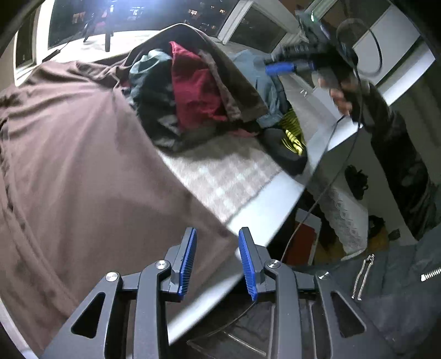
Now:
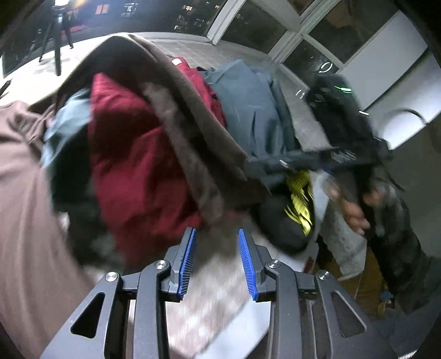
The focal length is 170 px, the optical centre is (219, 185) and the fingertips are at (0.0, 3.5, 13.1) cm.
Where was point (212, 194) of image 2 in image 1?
[233, 105]
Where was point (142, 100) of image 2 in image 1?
[198, 56]
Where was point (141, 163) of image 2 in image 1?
[198, 80]
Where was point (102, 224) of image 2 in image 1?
[171, 105]
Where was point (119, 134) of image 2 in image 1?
[187, 67]
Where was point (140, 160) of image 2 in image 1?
[198, 79]
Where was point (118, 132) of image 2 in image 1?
[187, 66]
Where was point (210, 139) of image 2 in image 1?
[233, 74]
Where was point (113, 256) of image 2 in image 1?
[172, 127]
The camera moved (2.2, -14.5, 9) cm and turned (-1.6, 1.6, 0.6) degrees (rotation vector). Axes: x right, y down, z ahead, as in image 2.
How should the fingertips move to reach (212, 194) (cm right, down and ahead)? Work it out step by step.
In image 1: (233, 105)
Lens distortion: too large to triangulate
Depth by eye ≈ 16.0 cm
Right of the camera = (x − centre x) × depth ÷ focal length = (212 − 219) × 16.0 ÷ 170 = -0.7 cm
Down from the camera = (y − centre y) × depth ÷ focal length = (194 − 185) × 16.0 ÷ 170 = 0.8 cm
From the fingertips = (right, down, depth) − fingertips = (-0.7, 0.8, 16.0) − (0.0, 3.5, 13.1) = (-0.7, -2.7, 2.9) cm
Between the fingers? no
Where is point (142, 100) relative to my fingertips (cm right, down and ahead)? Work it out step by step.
In image 1: (198, 56)
Lens distortion: too large to triangulate
Depth by eye ≈ 12.0 cm
Right of the camera ≈ -6.6 cm
Down from the camera ≈ -7.2 cm
From the fingertips = (right, down, depth) − fingertips = (-6.6, -7.2, 12.0) − (0.0, 3.5, 13.1) = (-6.6, -10.7, -1.1) cm
Between the fingers? no
